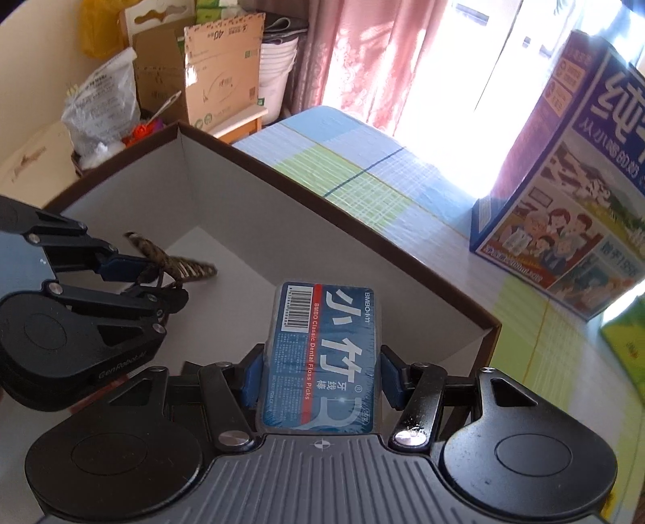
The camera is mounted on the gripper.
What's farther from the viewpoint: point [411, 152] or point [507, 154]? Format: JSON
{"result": "point [411, 152]"}
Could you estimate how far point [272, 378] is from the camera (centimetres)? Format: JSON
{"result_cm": 11.5}
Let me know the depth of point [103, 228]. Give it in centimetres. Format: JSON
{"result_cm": 17.6}
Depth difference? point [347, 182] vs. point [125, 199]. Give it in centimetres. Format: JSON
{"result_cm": 16.2}
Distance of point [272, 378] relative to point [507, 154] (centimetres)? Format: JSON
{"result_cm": 34.1}
